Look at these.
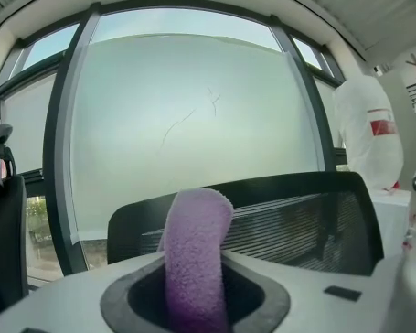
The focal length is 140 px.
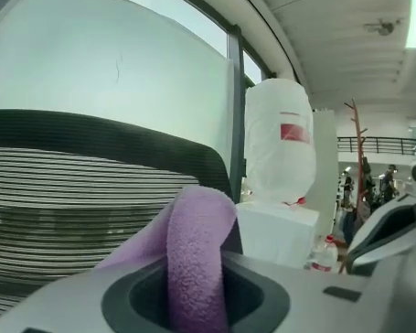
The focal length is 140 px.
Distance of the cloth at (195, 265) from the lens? Its depth is about 6.5 cm.
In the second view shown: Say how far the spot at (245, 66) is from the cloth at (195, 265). I get 185.3 cm.
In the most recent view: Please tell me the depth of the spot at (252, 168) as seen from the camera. The spot at (252, 168) sits about 51.4 cm away.
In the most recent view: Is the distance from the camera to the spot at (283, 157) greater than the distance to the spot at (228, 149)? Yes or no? no
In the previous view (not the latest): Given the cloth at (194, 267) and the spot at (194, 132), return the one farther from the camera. The spot at (194, 132), it's more distant.
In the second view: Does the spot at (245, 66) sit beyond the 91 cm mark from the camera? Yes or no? yes
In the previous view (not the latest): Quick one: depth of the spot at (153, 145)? It's 63.7 cm away.
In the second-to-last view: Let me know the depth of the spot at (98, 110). The spot at (98, 110) sits about 57.6 cm away.
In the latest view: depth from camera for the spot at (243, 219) Maybe 47.4 cm.
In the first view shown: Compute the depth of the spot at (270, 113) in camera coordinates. The camera is 85.0 cm from the spot at (270, 113).
